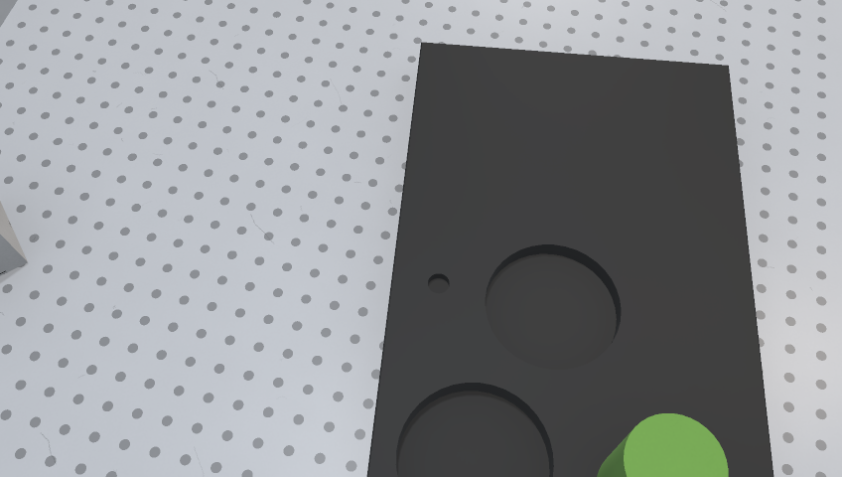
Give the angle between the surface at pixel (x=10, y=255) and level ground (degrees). 90
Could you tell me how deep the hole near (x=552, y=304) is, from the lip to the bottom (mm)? 7
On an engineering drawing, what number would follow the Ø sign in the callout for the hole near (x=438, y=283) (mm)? 7
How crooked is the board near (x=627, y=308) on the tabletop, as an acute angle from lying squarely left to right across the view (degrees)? 85
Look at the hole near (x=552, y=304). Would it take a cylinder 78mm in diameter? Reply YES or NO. NO
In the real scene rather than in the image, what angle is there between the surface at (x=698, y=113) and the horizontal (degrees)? 0
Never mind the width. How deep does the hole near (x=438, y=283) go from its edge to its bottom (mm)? 4
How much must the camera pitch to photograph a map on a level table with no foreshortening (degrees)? 28
